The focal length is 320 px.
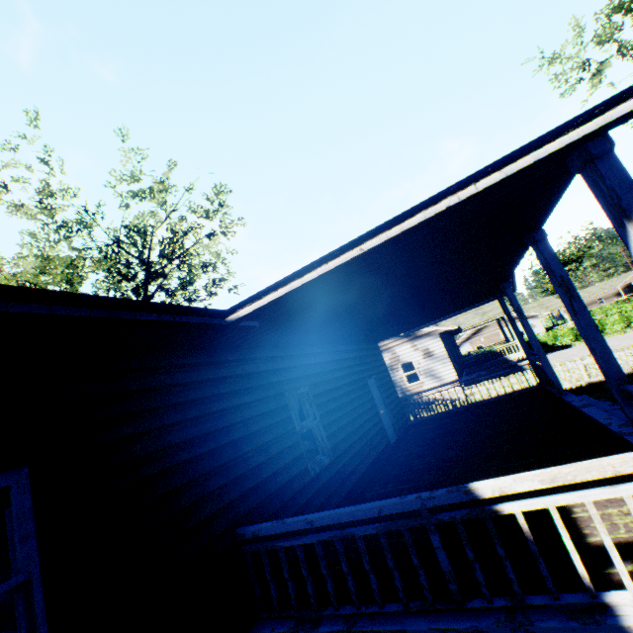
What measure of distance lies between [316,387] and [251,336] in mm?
2888

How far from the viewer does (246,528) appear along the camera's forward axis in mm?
3922

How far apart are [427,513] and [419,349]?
18573 millimetres

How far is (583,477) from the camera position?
2545mm

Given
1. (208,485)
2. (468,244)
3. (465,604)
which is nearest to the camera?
(465,604)

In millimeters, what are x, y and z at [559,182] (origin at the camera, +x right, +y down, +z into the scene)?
(2511, -1386, 3273)

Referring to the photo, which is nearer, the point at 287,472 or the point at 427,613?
the point at 427,613

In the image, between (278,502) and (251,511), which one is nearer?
(251,511)

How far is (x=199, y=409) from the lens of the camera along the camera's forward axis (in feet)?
14.0

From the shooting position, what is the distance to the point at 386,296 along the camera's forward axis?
18.3ft

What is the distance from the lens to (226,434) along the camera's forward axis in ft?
14.8

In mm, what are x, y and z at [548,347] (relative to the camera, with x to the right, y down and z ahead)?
(25190, 3384, 34375)

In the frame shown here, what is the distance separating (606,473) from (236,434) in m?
4.11

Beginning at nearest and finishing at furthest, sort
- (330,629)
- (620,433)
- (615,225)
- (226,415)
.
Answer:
(615,225)
(330,629)
(226,415)
(620,433)

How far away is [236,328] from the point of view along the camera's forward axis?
12.6 ft

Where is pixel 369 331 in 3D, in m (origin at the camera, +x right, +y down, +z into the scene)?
(1.56, 0.45, 9.33)

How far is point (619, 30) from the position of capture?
16.6 meters

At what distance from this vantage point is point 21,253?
1956cm

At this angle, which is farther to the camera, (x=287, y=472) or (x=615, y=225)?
(x=287, y=472)

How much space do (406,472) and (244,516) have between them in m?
4.40

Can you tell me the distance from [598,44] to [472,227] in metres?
26.4

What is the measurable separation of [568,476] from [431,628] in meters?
1.80

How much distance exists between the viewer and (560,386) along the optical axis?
28.3ft
